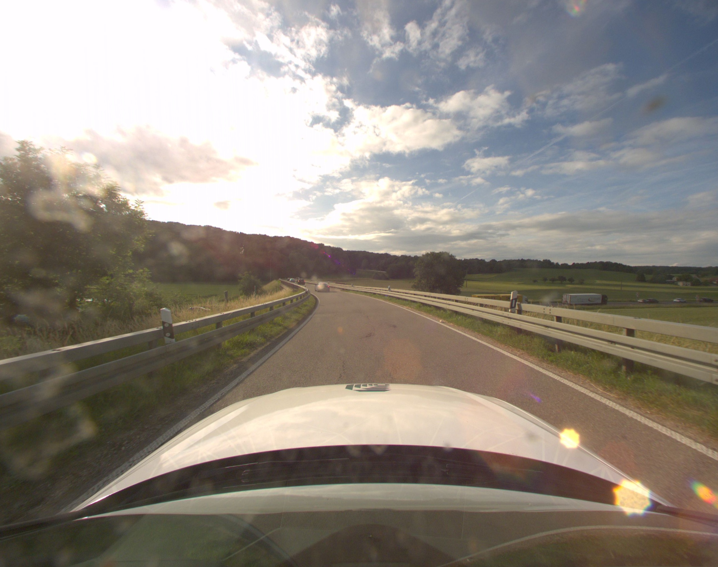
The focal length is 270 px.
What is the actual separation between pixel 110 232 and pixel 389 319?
1011 centimetres

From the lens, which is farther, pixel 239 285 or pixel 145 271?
pixel 239 285

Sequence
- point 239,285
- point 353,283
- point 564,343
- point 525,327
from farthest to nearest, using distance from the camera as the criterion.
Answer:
point 239,285 > point 353,283 > point 525,327 > point 564,343

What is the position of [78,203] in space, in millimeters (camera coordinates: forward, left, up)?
(8506, 9050, 2453)

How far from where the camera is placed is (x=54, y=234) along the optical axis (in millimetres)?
8229

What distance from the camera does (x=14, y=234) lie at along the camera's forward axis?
9.03 meters

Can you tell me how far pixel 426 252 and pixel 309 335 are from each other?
163 ft

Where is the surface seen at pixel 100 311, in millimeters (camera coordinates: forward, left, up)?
(10358, 10175, -1124)

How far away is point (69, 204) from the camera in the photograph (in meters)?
8.68

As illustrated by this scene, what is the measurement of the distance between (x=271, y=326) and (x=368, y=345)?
4.14 meters

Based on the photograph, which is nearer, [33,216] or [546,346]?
[546,346]

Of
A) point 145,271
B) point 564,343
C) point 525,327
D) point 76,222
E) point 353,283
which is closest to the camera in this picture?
point 564,343

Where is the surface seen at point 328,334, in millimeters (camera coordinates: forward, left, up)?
(8188, 1074, -1574)

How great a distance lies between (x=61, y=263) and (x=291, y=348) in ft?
27.9

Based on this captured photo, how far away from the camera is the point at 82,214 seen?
9550 mm

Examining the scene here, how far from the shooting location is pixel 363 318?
11.6m

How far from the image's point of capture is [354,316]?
40.5ft

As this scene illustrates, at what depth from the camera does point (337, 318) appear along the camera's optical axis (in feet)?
38.3

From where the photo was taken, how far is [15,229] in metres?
7.87

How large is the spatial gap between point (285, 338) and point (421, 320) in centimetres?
512

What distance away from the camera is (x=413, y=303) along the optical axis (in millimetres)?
15498

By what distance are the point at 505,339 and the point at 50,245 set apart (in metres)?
13.2

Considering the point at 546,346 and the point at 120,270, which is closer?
the point at 546,346
